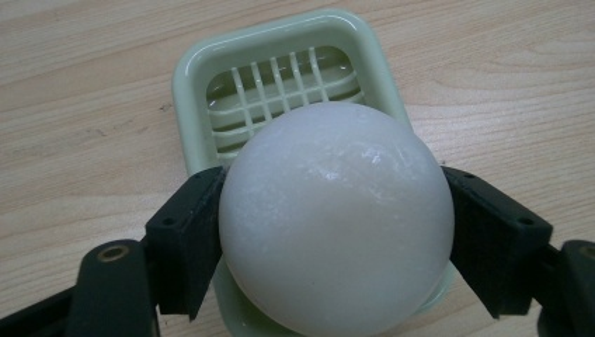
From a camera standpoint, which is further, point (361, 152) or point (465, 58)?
point (465, 58)

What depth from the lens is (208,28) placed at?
0.158 m

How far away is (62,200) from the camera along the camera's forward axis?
0.143 m

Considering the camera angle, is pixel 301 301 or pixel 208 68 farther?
pixel 208 68

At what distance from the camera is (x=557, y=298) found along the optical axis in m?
0.062

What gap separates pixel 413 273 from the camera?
0.075 m

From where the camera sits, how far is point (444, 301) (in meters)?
0.134

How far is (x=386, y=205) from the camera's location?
73 mm

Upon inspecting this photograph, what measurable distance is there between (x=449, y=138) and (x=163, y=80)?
0.475ft

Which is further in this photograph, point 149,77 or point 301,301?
point 149,77

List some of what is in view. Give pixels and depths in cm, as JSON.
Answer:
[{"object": "tray", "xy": [191, 84], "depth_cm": 12.1}]

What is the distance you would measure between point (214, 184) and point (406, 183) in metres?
0.051

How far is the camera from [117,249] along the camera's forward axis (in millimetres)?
66

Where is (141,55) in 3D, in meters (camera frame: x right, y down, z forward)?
(-0.081, -0.058, 0.156)

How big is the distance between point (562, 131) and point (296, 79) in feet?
0.434

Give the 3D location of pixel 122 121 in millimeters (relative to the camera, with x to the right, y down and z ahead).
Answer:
(-86, -23, 149)

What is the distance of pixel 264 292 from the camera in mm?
75

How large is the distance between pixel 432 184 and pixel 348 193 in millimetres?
23
